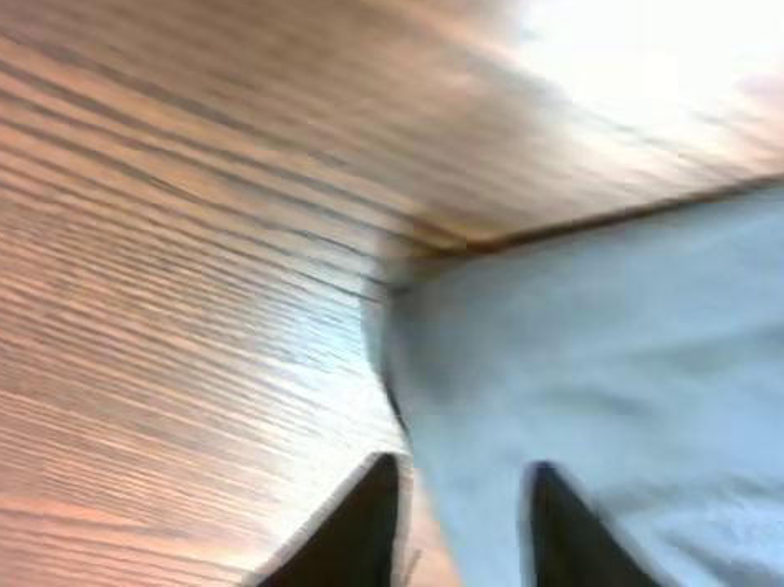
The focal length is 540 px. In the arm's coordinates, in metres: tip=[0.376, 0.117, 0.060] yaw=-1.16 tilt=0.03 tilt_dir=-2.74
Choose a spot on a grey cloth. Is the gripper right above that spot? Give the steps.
Grey cloth: at (715, 338)
Where the gripper would land: (466, 300)
Error right in the image: about 0.074 m
Error up in the image: about -0.011 m
Image right, in the arm's axes = (cos(yaw), sin(yaw)) = (cos(-1.16), sin(-1.16)) = (0.399, -0.917)
Image up, in the arm's axes = (-sin(yaw), cos(yaw)) = (0.917, 0.399)
Move = error right * image right + error up * image up = 0.074 * (0.399, -0.917) + (-0.011) * (0.917, 0.399) = (0.019, -0.072) m
Goal = tip + move = (0.376, 0.117) + (0.019, -0.072) = (0.395, 0.045) m
Distance to move = sqrt(0.019^2 + (-0.072)^2) = 0.074 m
Lined up (within 0.02 m)? 0.074 >= 0.02, so no
